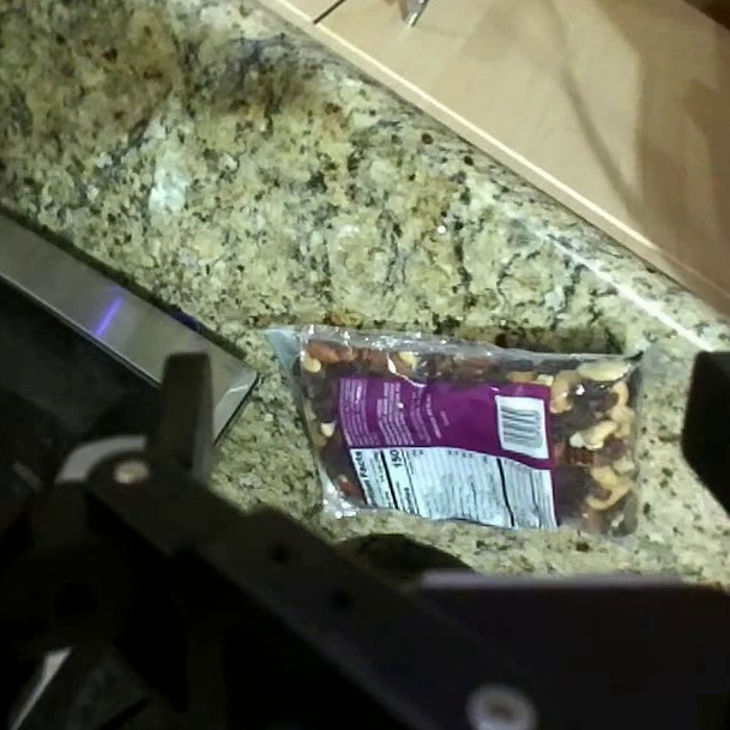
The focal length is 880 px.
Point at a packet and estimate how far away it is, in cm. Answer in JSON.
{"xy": [446, 439], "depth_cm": 49.4}
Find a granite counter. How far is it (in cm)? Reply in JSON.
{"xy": [237, 134], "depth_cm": 48.5}
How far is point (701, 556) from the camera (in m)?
0.519
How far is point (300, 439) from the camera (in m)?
0.592
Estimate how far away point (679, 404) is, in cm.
47.1
